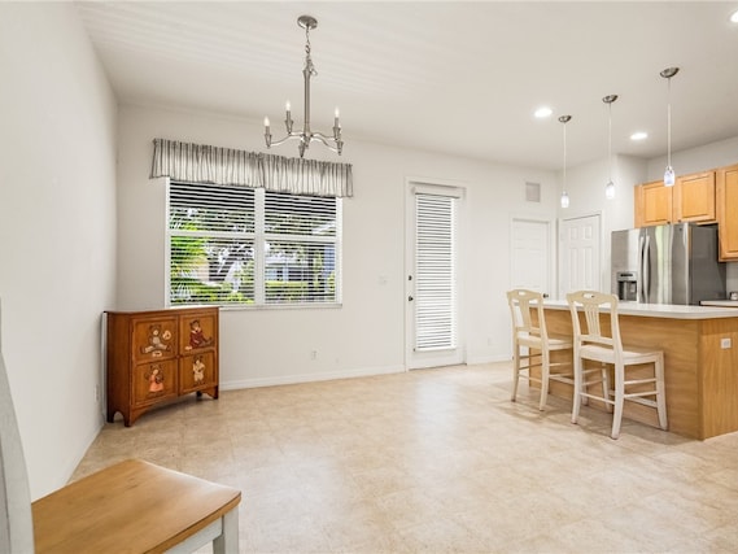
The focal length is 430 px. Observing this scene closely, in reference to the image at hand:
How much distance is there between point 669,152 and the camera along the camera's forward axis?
5285 mm

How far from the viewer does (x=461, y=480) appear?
233 cm

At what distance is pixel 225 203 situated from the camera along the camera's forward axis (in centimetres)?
444

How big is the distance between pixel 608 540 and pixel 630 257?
4446 millimetres

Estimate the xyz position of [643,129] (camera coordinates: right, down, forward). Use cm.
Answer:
(305, -164, 464)

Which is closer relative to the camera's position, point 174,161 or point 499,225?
point 174,161

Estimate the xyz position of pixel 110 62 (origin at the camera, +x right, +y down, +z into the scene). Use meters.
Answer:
(-1.97, -1.64, 3.36)

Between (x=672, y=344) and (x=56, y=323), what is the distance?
3.96m

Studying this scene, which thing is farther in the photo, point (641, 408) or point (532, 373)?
point (532, 373)

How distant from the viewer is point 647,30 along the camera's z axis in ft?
9.18

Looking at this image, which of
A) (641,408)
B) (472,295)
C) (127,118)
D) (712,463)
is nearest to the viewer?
(712,463)

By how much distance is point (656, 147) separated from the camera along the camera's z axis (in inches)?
207

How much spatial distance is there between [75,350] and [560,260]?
6.05 meters

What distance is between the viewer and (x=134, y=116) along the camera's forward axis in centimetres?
409

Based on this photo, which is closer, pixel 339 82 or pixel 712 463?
pixel 712 463

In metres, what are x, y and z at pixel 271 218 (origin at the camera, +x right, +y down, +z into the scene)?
(-1.03, -0.62, 4.62)

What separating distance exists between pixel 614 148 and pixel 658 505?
15.1ft

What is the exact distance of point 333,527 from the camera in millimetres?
1926

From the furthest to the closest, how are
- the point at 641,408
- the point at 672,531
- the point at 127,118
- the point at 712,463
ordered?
the point at 127,118
the point at 641,408
the point at 712,463
the point at 672,531

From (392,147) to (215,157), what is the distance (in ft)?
6.83

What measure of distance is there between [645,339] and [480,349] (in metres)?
2.66

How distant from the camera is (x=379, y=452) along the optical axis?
276 cm

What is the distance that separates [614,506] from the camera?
2024 millimetres
